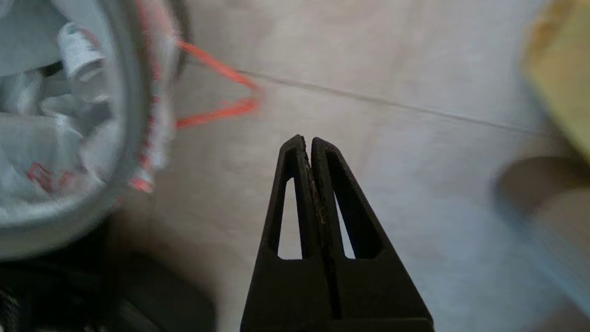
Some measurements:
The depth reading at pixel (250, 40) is 0.457 m.
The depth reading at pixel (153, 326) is 0.386 m.
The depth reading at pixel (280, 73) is 0.477 m.
